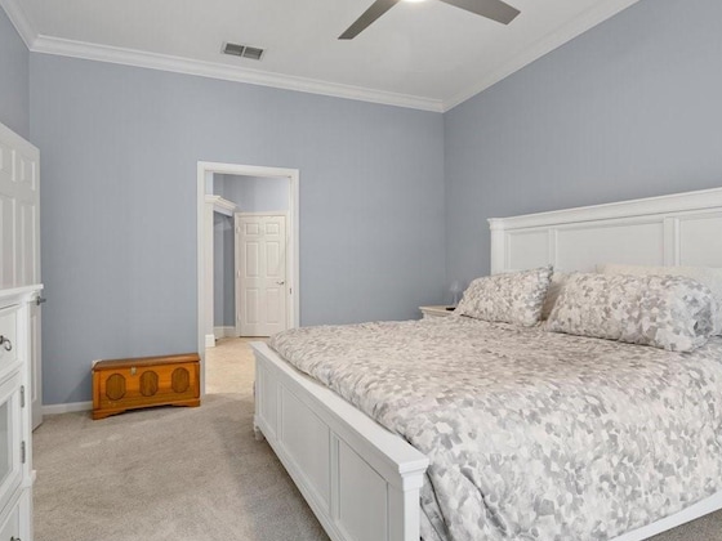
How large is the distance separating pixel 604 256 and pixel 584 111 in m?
1.08

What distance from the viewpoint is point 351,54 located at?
3.76 metres

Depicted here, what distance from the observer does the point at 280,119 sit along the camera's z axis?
4.25 metres

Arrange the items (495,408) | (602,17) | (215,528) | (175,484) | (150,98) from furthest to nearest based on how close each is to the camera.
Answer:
(150,98) → (602,17) → (175,484) → (215,528) → (495,408)

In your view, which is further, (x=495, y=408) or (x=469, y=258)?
(x=469, y=258)

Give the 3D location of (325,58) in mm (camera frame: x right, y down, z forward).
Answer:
(-299, -1795, 3830)

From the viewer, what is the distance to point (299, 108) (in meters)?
4.31

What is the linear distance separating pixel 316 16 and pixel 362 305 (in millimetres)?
2595

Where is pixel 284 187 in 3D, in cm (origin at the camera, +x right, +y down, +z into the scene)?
(-120, -130, 710)

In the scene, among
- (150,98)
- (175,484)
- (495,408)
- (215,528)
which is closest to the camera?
(495,408)

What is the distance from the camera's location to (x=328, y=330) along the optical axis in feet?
8.90

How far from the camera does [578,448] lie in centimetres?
137

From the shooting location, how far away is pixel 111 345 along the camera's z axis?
3.72m

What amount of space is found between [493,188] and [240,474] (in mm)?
3150

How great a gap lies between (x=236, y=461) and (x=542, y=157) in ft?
10.2

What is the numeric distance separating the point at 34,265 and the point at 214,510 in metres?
2.26

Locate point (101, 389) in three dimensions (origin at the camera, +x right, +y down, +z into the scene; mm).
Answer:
(-1929, 885, 3412)

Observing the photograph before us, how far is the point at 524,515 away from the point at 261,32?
3.49 metres

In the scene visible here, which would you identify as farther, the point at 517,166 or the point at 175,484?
the point at 517,166

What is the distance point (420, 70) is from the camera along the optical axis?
4.04 meters

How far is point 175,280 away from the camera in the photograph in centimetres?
392

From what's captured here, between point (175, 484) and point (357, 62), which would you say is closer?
point (175, 484)

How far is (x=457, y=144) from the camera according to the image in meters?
4.68
